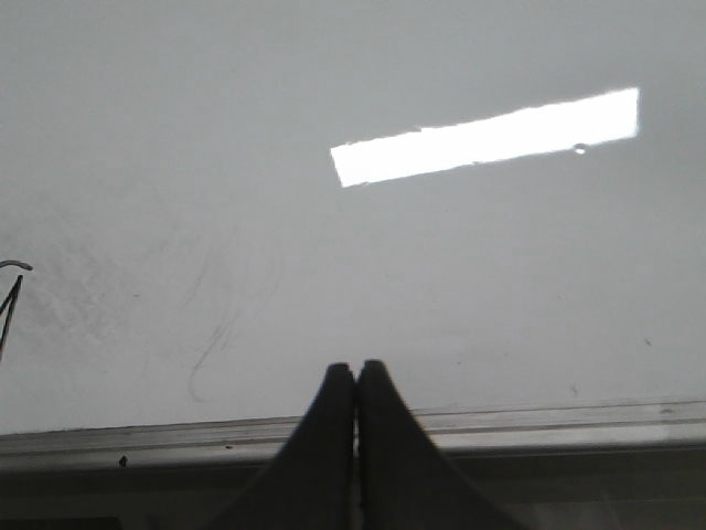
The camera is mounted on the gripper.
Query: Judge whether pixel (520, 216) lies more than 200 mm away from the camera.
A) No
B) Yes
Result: B) Yes
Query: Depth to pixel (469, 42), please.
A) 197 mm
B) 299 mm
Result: B) 299 mm
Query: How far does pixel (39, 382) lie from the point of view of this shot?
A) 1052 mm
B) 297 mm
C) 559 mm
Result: B) 297 mm
